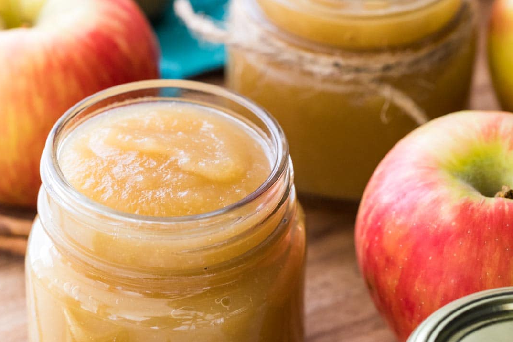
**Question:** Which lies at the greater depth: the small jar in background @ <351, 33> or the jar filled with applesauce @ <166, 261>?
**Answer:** the small jar in background

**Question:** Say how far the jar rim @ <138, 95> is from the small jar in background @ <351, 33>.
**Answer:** 2.9 inches

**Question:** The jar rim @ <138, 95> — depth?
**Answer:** 18.4 inches

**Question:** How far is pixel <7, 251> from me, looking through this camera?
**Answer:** 20.2 inches

